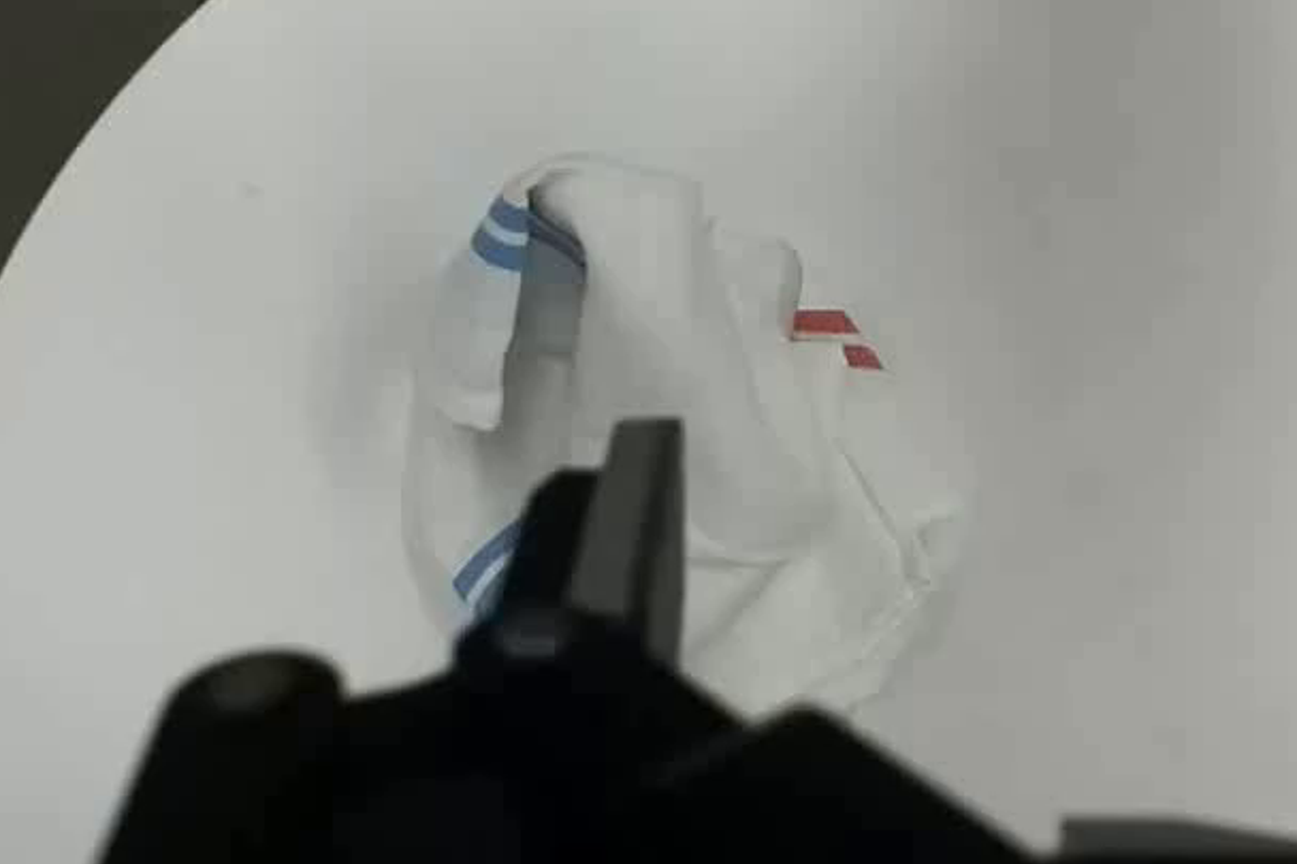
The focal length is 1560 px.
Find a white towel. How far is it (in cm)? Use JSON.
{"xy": [615, 308], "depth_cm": 57.3}
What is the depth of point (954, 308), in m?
0.675
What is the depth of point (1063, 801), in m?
0.741
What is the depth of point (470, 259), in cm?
64.2
